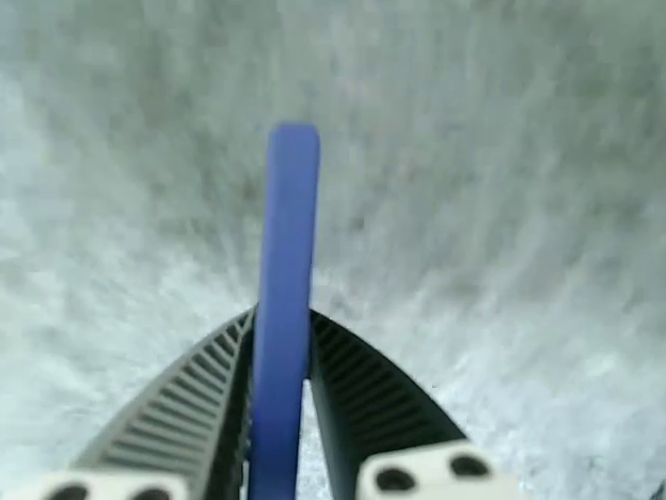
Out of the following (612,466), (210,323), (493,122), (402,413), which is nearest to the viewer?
(402,413)

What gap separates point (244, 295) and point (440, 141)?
8.8cm

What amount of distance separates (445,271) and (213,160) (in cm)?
9.3

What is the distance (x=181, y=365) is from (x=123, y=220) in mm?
81

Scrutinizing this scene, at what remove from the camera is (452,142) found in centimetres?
16.1

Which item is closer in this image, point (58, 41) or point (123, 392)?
point (58, 41)

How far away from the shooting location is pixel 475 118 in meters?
0.158

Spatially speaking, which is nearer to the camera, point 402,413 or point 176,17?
point 402,413

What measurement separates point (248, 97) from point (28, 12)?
6.4 centimetres

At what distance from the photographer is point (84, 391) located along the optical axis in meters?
0.189

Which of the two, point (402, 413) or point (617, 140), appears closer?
point (402, 413)

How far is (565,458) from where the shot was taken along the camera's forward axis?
229 millimetres

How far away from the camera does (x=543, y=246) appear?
181 millimetres

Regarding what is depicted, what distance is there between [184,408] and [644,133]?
0.168m

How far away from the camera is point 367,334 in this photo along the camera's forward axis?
0.190 metres

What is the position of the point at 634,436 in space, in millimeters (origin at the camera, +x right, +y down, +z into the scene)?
(142, 87, 227)

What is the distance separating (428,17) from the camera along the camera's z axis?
14.4cm

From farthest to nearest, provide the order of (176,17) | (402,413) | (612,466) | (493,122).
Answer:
(612,466) > (493,122) > (176,17) > (402,413)

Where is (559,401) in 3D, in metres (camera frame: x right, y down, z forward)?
(0.100, 0.066, 0.213)

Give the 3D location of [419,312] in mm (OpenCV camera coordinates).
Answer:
(34, 24, 189)

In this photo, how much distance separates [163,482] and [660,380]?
22.3 cm

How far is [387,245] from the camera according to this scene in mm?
175

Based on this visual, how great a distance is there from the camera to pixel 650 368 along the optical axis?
0.210 meters
